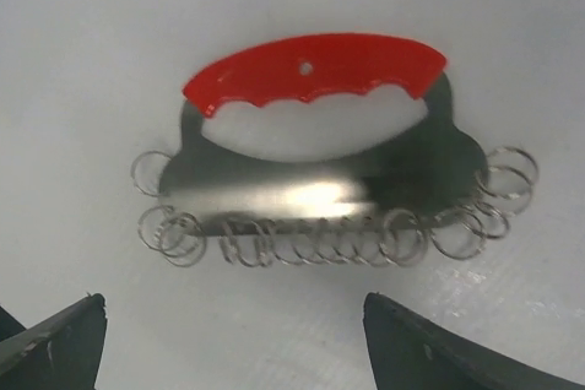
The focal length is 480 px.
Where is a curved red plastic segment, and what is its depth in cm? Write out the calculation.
Location: (303, 69)
Endpoints: (188, 82), (445, 58)
Size in the image = sqrt((445 - 188)**2 + (82 - 58)**2) = 258 px
Physical size ~ 11.5 cm
Distance from the camera = focal length * physical size / size in the image = 480 * 11.5 / 258 = 21.4 cm
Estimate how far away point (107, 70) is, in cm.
24.1
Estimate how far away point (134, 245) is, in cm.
24.9
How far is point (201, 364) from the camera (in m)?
0.25
